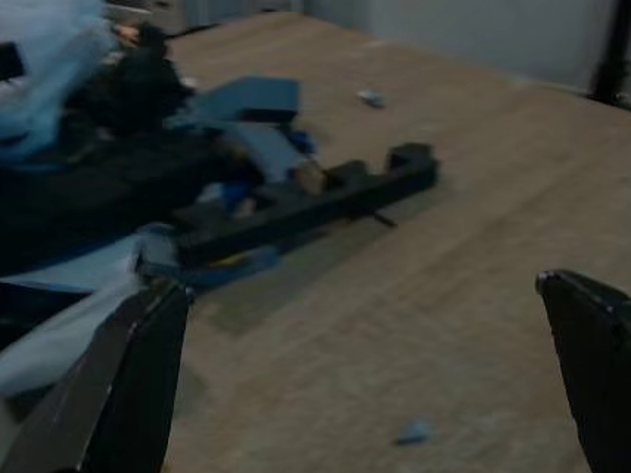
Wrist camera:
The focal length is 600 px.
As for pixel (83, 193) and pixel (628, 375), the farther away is pixel (83, 193).
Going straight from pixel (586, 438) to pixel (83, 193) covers 33.1 cm.
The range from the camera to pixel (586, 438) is 9.5 cm.
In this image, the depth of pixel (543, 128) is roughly 48.0 cm.
